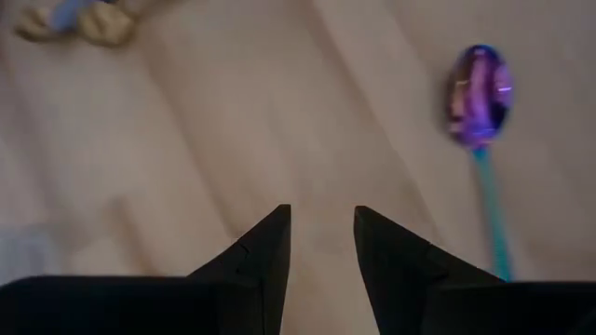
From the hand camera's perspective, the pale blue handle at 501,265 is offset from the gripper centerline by 8 centimeters down.
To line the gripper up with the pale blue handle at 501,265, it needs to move 13 centimeters to the right.
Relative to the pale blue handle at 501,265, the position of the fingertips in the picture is higher.
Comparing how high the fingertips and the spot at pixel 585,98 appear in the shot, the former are lower.
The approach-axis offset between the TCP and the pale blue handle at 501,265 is 7 centimeters.
